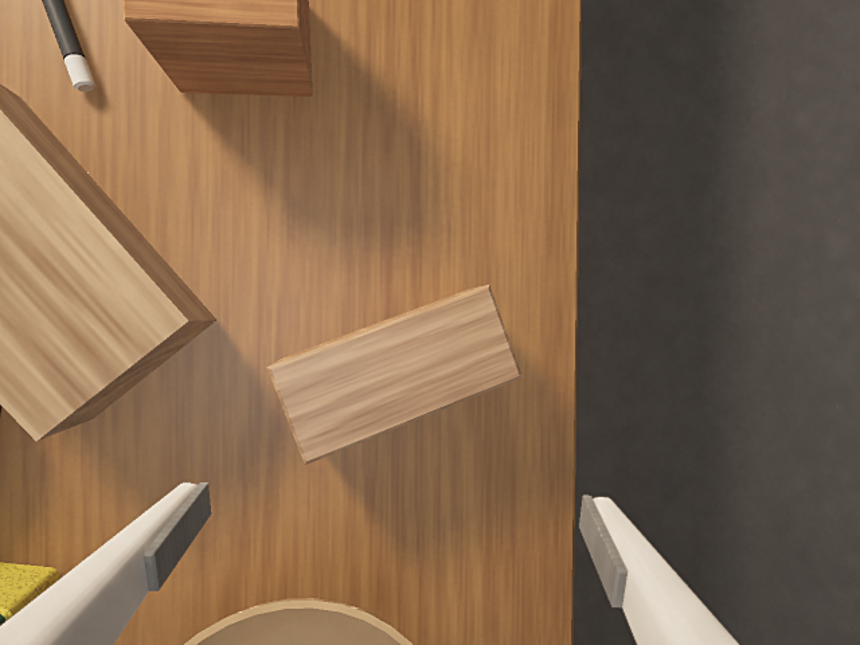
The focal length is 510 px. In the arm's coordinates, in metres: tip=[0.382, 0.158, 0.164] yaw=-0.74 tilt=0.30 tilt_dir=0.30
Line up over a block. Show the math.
Block: at (394, 372)
Where the gripper would land: (379, 430)
Offset right in the picture ~ 0.003 m
Offset up in the picture ~ 0.031 m
Picture right, in the arm's axes = (cos(yaw), sin(yaw)) = (cos(-0.74), sin(-0.74)) = (0.738, -0.674)
Picture up, in the arm's axes = (-sin(yaw), cos(yaw)) = (0.674, 0.738)
Move = offset right * picture right + offset up * picture up = 0.003 * (0.738, -0.674) + 0.031 * (0.674, 0.738) = (0.023, 0.021) m
New position = tip + move = (0.382, 0.158) + (0.023, 0.021) = (0.405, 0.179) m
Length of the move = sqrt(0.023**2 + 0.021**2) = 0.031 m
Lined up already (within 0.02 m)? 0.031 >= 0.02, so no
